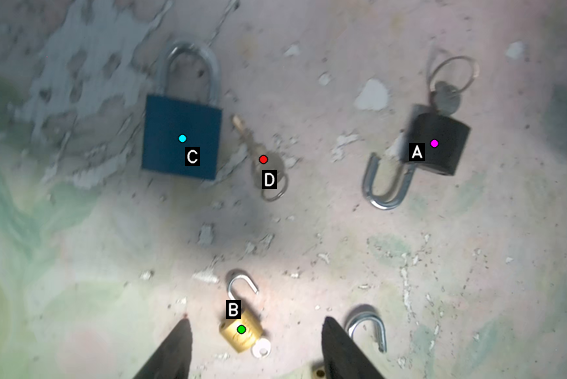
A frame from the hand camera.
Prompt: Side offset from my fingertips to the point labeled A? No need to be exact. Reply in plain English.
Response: With respect to the gripper tips, the lateral displacement of the point labeled A is 4 in to the right.

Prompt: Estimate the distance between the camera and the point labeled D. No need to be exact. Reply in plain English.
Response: The estimated depth of the point labeled D from the camera is 5 in.

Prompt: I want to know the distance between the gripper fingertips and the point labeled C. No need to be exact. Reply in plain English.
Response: Straight-line range from the fingertips to the point labeled C: 3 in.

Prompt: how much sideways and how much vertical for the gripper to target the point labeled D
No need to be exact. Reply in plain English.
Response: The gripper is lined up with the point labeled D once it moves 0 in to the right and 2 in up.

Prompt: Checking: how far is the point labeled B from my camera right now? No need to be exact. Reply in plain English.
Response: Relative to the camera, the point labeled B sits at a depth of 5 in.

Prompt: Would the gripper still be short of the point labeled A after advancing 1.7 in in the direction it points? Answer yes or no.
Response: yes

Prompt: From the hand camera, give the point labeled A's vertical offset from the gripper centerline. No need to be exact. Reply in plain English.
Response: To line the gripper up with the point labeled A in its own frame, it must move 2 in up.

